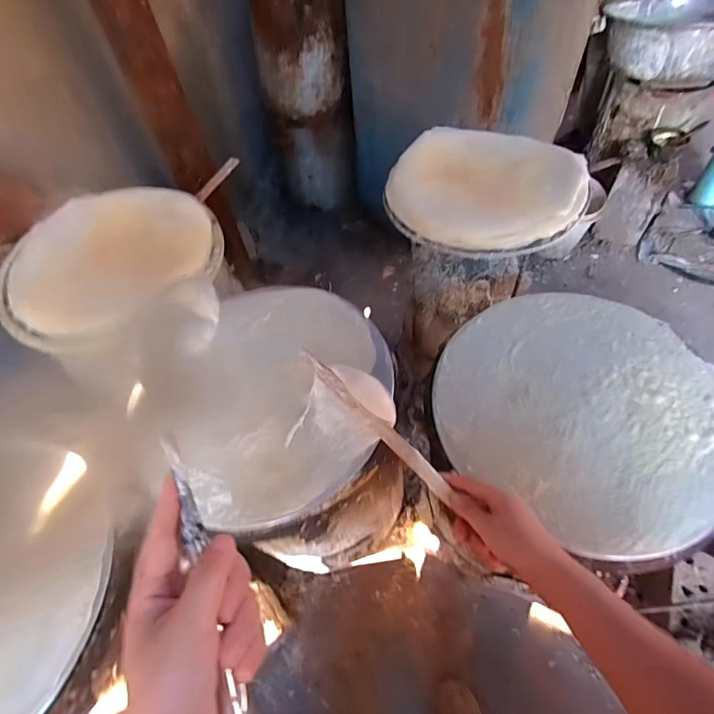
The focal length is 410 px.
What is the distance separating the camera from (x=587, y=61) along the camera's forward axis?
7.165 feet

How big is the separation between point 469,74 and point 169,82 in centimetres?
92.1

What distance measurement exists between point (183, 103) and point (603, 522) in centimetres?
141.5

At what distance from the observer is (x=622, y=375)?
0.553 m

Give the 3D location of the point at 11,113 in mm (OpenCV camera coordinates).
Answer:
(-800, -564, 960)

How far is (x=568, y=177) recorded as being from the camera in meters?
0.774

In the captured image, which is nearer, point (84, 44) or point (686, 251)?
point (84, 44)

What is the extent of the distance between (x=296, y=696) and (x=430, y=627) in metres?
0.387

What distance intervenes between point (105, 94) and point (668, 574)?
1769 mm

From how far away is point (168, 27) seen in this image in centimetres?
149.8

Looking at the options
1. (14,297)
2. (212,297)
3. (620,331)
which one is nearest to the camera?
(212,297)

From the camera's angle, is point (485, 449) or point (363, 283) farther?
point (363, 283)

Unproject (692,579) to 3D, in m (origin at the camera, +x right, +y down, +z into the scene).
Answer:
(0.663, 0.439, 0.817)

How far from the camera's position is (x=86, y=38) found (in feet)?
3.408

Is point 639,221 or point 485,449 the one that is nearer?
point 485,449

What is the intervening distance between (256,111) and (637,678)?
2250 millimetres

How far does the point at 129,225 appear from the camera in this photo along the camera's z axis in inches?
29.00

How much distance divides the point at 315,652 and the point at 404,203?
1.145 meters

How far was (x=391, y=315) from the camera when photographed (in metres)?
1.669

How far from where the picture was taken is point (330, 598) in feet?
3.820

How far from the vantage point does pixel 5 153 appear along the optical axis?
3.158 ft

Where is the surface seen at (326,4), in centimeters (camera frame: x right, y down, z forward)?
(-11.0, -128.2, 150.7)

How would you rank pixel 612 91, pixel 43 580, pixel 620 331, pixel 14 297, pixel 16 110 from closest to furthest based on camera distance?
pixel 43 580
pixel 620 331
pixel 14 297
pixel 16 110
pixel 612 91
